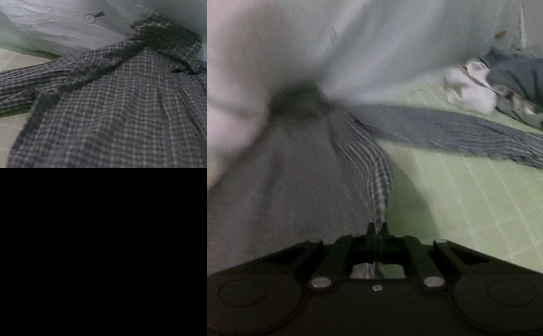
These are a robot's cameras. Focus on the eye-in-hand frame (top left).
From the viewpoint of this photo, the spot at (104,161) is 31.3 cm away.
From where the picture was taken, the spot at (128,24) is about 58.2 cm away.
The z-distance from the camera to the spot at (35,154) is 31.2 cm.
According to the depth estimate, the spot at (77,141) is 33.4 cm from the camera.
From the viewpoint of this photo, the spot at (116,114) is 38.3 cm away.
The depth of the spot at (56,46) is 55.2 cm.
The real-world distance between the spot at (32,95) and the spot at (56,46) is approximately 18.1 cm.
